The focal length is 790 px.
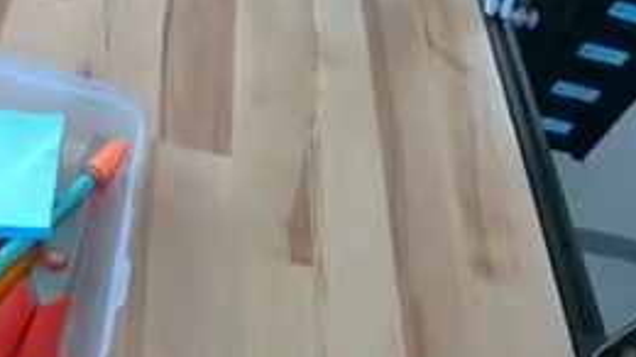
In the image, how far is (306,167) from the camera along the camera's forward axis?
17.26 inches

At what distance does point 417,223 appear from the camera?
438 millimetres

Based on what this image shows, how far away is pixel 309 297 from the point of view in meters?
0.377

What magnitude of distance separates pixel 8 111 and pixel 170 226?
92 mm

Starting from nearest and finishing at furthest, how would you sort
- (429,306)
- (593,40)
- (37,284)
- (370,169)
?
(37,284) < (429,306) < (370,169) < (593,40)

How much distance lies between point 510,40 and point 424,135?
0.490 ft

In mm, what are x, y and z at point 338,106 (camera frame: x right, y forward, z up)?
(11, 485, 41)

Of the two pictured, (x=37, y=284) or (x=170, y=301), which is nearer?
(x=37, y=284)

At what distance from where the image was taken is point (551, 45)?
0.761 metres

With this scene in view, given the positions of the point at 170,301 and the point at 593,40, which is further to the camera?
the point at 593,40

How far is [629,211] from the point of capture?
2050 millimetres

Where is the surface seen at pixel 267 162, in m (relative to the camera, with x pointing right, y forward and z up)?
(-0.028, 0.431, 0.008)

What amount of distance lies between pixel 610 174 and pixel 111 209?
1963 millimetres

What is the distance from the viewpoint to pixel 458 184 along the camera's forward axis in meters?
0.471

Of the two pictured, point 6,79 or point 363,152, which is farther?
point 363,152

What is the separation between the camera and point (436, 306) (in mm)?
400

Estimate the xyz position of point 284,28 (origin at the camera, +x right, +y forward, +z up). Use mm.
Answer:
(-23, 522, 94)

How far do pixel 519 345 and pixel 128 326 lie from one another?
0.196 m

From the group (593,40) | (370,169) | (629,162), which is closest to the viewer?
(370,169)

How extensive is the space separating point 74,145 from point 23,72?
43mm

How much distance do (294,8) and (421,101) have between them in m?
0.104

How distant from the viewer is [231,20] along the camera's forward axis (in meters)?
0.508

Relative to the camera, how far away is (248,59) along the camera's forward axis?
48.6cm
